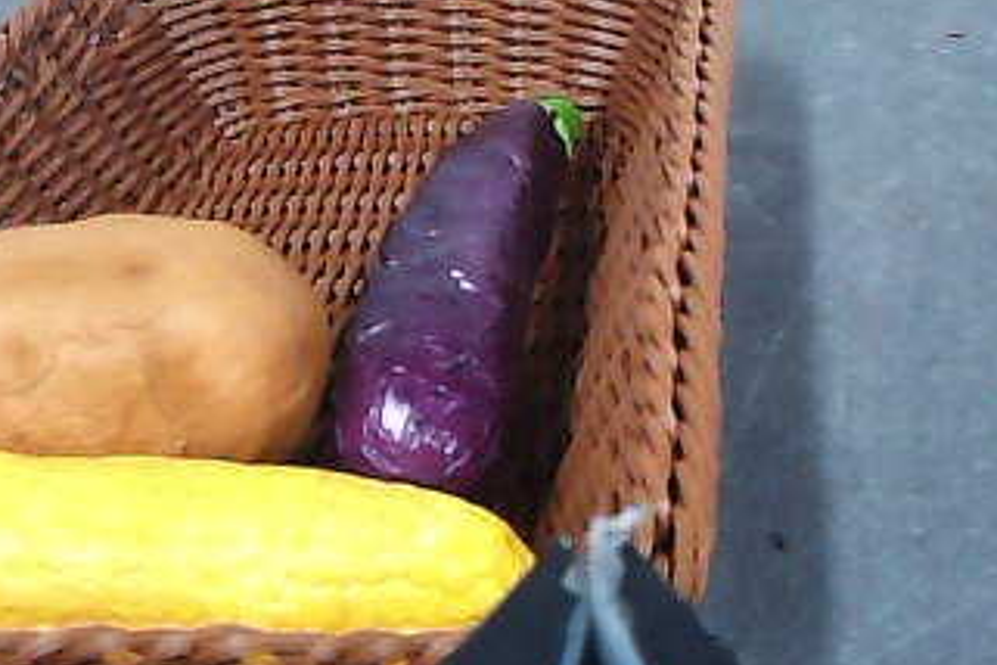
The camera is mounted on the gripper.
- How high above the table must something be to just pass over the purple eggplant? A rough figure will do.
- Its top is 5 centimeters up.
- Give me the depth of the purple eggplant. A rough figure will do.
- Somewhere near 26 centimeters.
